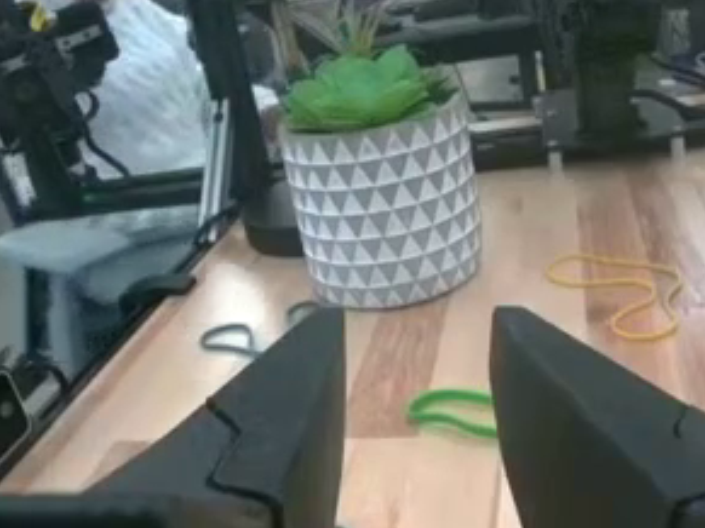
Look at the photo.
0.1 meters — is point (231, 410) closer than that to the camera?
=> yep
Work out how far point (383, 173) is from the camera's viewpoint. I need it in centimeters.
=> roughly 50.1 centimeters
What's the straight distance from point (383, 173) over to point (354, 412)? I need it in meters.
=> roughly 0.153 meters
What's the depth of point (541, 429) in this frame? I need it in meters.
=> roughly 0.087 meters
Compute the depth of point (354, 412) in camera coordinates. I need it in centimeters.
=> roughly 44.2 centimeters
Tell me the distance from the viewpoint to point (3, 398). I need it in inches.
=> roughly 18.0 inches
